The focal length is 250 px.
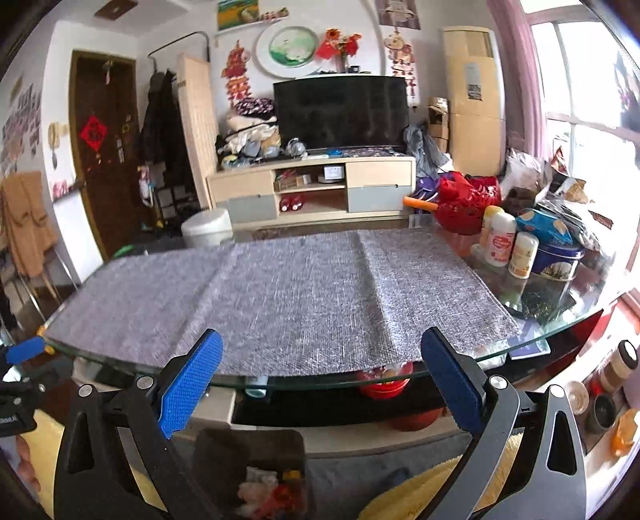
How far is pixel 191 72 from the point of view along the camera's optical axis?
3.902 ft

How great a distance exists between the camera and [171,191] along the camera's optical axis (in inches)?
78.62

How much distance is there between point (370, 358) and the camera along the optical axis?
27.6 centimetres

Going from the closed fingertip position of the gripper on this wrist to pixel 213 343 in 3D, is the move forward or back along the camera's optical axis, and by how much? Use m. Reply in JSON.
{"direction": "back", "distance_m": 0.028}

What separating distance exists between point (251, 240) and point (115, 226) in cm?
219.2

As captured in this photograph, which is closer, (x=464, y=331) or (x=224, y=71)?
(x=464, y=331)

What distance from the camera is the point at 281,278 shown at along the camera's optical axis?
45.7cm

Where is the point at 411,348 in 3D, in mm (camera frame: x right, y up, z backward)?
(114, -106, -279)

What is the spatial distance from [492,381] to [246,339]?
316 mm

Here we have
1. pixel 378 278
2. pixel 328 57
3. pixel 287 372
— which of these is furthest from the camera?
pixel 328 57

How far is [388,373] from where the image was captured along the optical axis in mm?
258

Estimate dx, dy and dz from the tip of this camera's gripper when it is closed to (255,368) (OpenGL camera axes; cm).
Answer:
(-8.1, -9.4, -14.9)

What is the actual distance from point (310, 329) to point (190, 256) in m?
0.422

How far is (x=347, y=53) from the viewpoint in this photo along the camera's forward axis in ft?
4.814

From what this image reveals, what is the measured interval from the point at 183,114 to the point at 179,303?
156.6 cm

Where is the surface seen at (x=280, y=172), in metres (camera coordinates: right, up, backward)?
(-0.285, 0.659, -1.695)

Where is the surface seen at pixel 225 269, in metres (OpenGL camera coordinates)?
(-0.203, -0.013, -0.505)

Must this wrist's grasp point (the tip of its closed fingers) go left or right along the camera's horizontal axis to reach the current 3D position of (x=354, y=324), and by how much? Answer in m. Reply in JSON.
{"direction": "right", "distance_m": 0.047}

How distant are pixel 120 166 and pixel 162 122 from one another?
74.1 cm

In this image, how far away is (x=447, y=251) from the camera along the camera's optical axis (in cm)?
48.6

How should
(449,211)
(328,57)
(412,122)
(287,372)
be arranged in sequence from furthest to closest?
(412,122)
(328,57)
(449,211)
(287,372)

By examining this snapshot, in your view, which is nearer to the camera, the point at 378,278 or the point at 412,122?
the point at 378,278

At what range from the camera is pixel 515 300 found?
320 millimetres

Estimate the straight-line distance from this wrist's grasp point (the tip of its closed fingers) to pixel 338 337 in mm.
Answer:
197

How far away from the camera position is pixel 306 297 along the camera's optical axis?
400 millimetres

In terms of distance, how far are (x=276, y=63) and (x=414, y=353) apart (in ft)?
7.569

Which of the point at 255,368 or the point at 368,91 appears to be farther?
the point at 368,91
